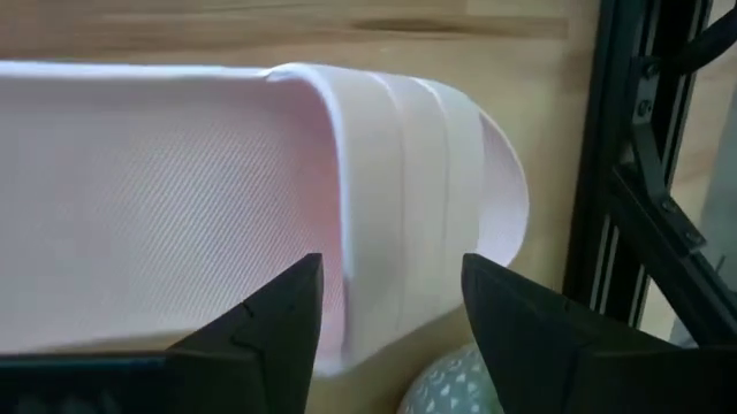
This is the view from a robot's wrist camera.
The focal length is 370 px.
[INFO] further back: pixel x=78, y=337 or pixel x=45, y=366: Pixel x=78, y=337.
[INFO] measured distance the pink slide at pixel x=206, y=196 to pixel x=92, y=82: 51 mm.
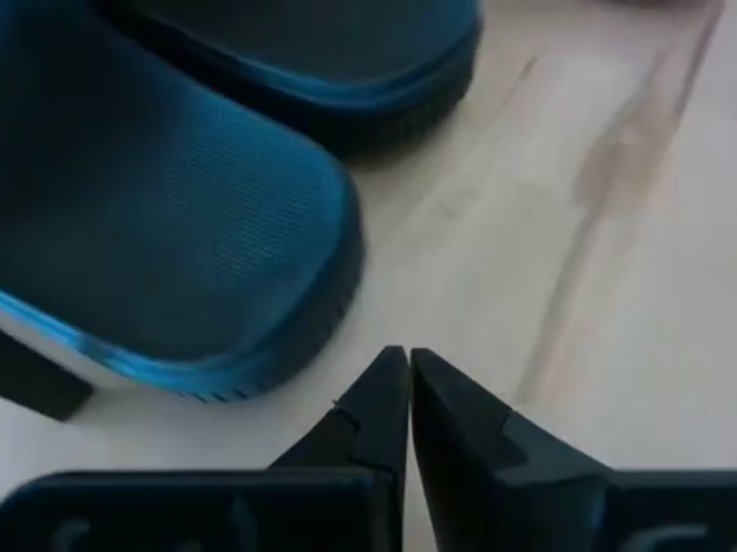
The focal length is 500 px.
[INFO] further back: pixel x=424, y=393 or pixel x=573, y=28: Pixel x=573, y=28.
[INFO] measured distance pixel x=424, y=393 to pixel x=409, y=169: 95 mm.
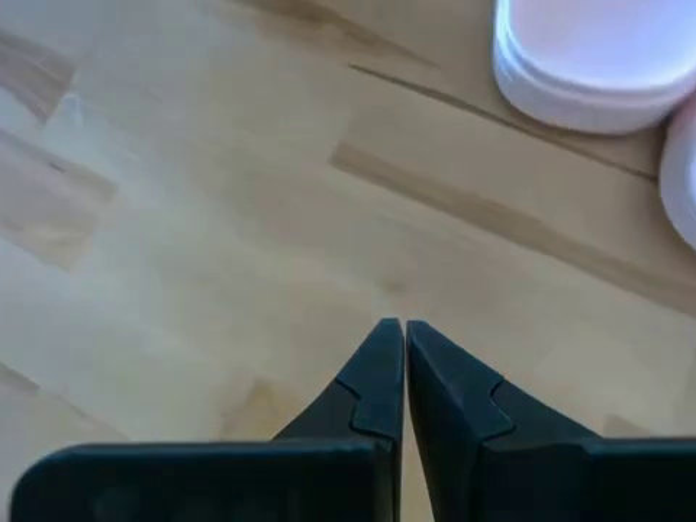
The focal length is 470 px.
[INFO] further back: the pink slides at pixel x=632, y=58 or pixel x=109, y=296: Pixel x=109, y=296.
[INFO] measured distance pixel x=657, y=244 to the pink slides at pixel x=632, y=58: 68 mm.
